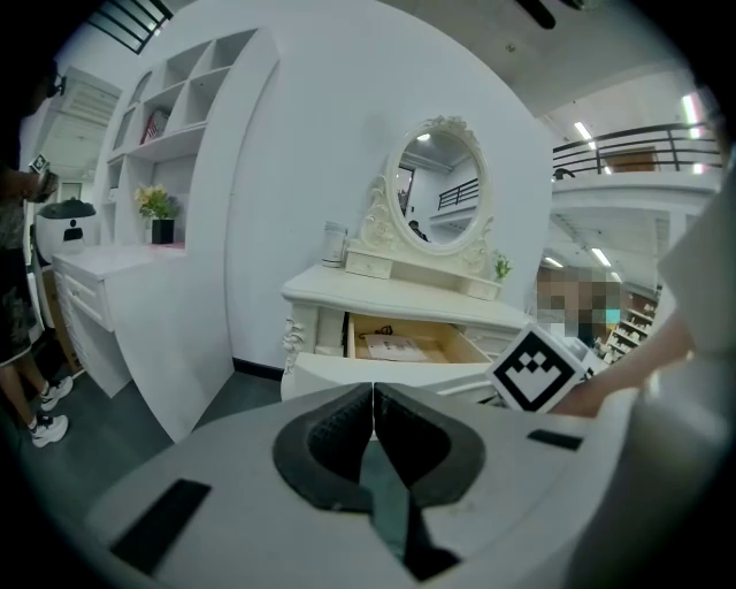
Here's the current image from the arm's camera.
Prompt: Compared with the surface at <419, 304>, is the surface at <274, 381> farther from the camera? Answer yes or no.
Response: yes

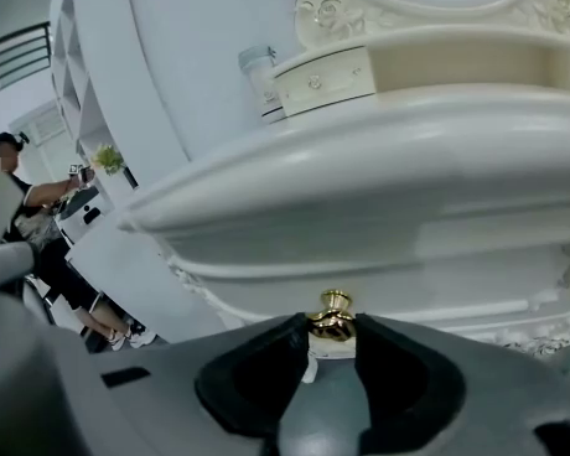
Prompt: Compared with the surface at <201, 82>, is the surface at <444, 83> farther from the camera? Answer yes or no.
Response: no

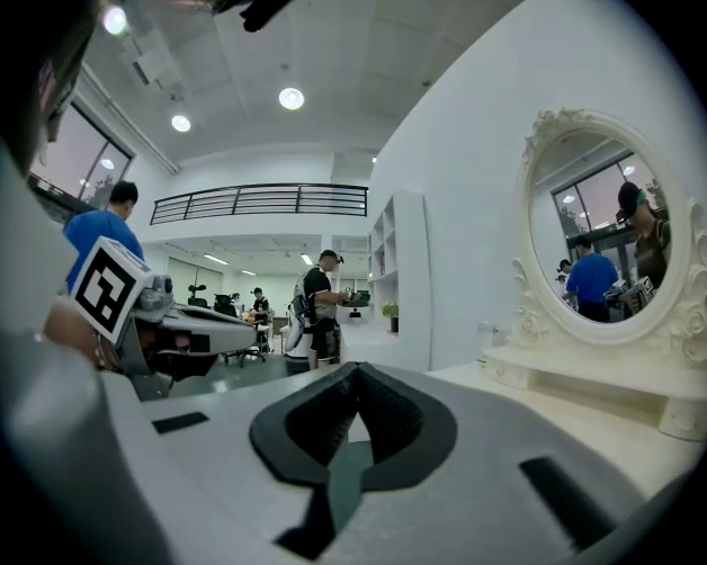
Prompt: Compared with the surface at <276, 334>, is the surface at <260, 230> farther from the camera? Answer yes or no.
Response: no

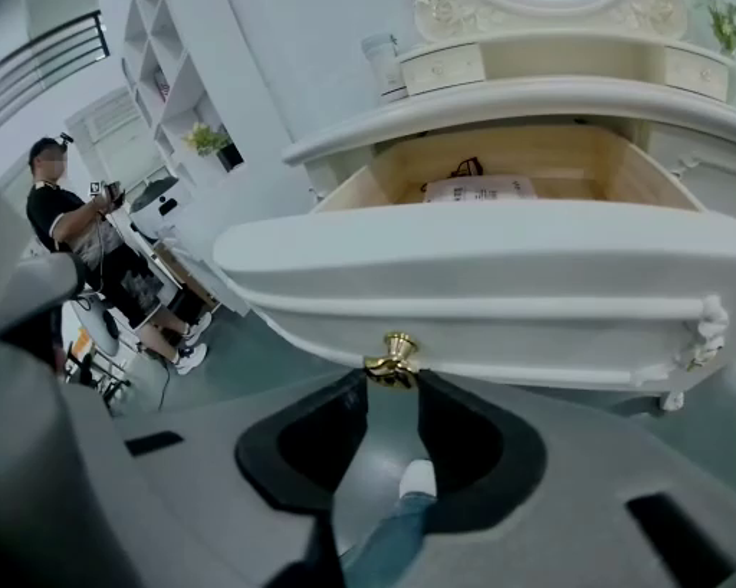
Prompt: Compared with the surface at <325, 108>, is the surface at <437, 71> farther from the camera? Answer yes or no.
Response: no

